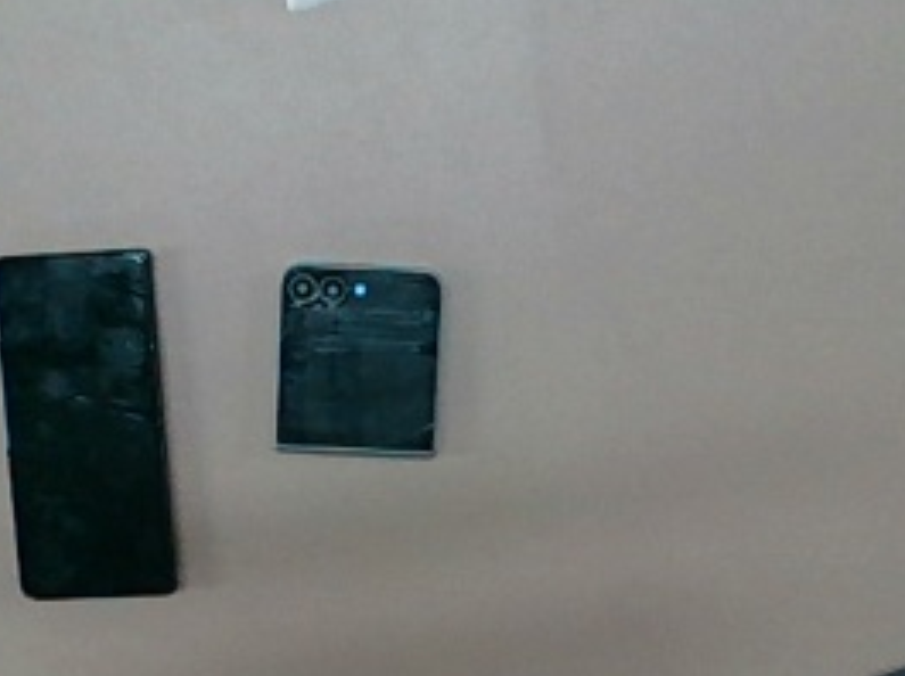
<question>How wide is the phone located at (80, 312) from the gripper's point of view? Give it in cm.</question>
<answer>Approx. 7.0 centimeters.</answer>
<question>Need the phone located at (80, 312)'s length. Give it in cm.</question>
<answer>Approx. 15.4 centimeters.</answer>
